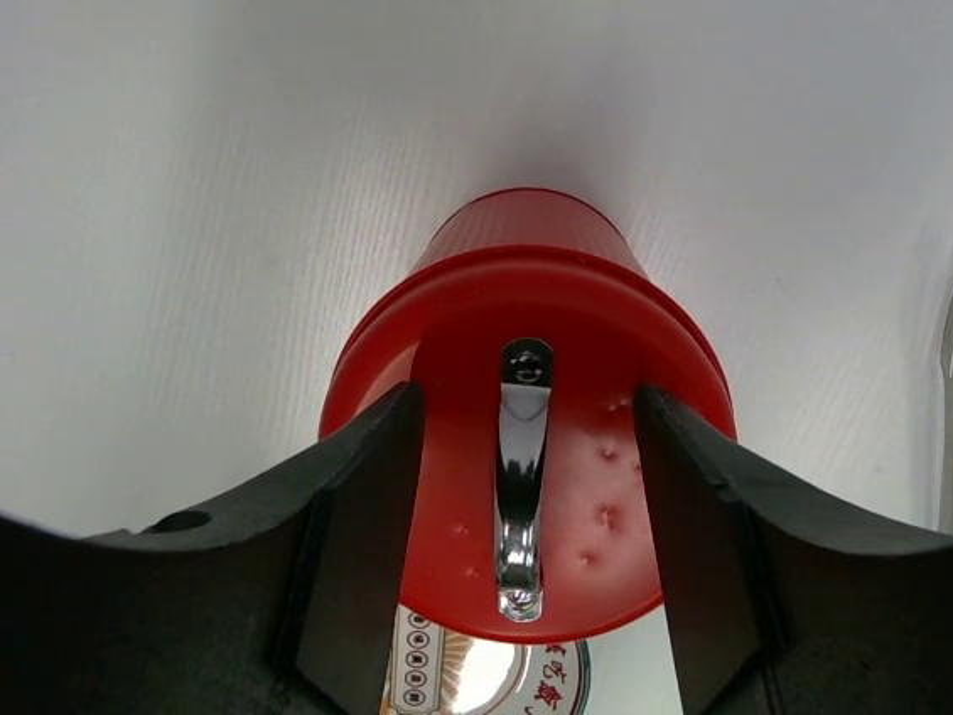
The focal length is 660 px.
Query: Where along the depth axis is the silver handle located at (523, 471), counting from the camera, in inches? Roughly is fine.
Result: Along the camera's viewing axis, the silver handle located at (523, 471) is 6 in out.
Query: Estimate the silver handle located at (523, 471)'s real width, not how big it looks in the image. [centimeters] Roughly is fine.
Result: Width-wise, the silver handle located at (523, 471) comes in at 1 cm.
